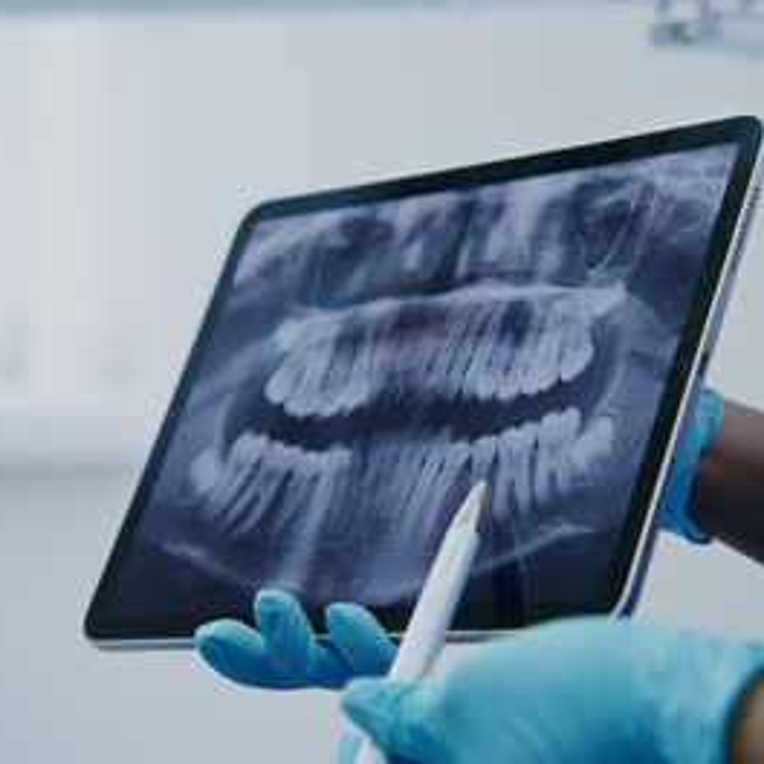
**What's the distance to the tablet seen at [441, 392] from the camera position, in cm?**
Estimated at 98.0 cm.

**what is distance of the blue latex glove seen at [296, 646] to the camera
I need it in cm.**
Roughly 95.5 cm from the viewpoint.

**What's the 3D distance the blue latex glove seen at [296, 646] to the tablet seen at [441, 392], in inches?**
It comes to 4.6 in.

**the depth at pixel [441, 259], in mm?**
Somewhere near 1022 mm.

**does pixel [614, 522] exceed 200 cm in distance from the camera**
Nope.

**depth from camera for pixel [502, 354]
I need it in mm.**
Around 968 mm.

